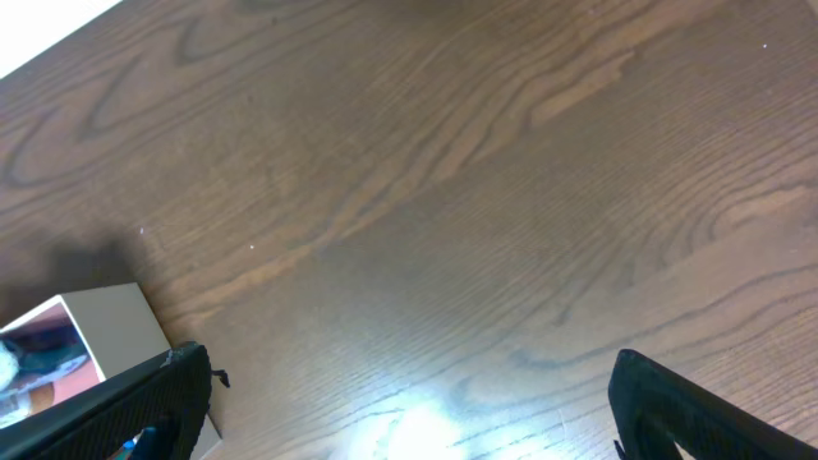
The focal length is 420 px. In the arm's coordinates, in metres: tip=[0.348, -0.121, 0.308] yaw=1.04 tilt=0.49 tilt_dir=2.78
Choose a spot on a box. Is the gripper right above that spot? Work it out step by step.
Box: at (109, 313)
Spot straight below the gripper: (435, 280)
Gap right in the picture ≈ -0.301 m
Gap up in the picture ≈ -0.032 m
Picture right, in the arm's axes = (cos(yaw), sin(yaw)) = (cos(1.04), sin(1.04)) = (0.506, 0.862)
Picture up, in the arm's axes = (-sin(yaw), cos(yaw)) = (-0.862, 0.506)
Move = gap right * picture right + gap up * picture up = -0.301 * (0.506, 0.862) + (-0.032) * (-0.862, 0.506) = (-0.125, -0.276) m
Target = tip + move = (0.348, -0.121) + (-0.125, -0.276) = (0.223, -0.397) m
Distance to move = sqrt((-0.125)^2 + (-0.276)^2) = 0.303 m
Lined up (within 0.02 m)? 0.303 >= 0.02, so no
